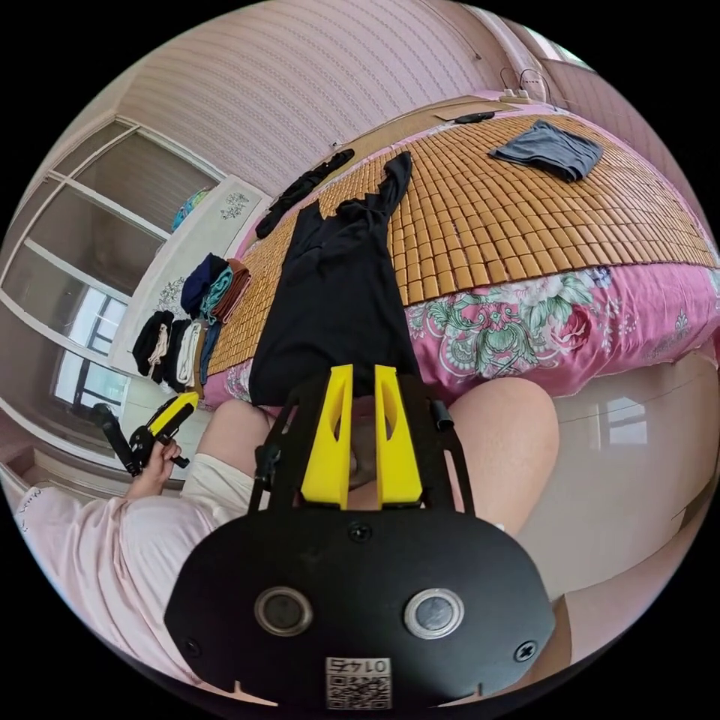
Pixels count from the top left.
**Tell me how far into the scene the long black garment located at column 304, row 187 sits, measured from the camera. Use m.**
0.940 m

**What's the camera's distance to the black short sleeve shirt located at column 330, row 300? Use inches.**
16.5 in

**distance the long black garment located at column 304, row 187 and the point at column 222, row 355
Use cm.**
104.0 cm

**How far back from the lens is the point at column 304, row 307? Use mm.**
462 mm

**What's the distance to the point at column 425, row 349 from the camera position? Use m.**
0.283 m

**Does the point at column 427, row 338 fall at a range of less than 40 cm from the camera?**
yes

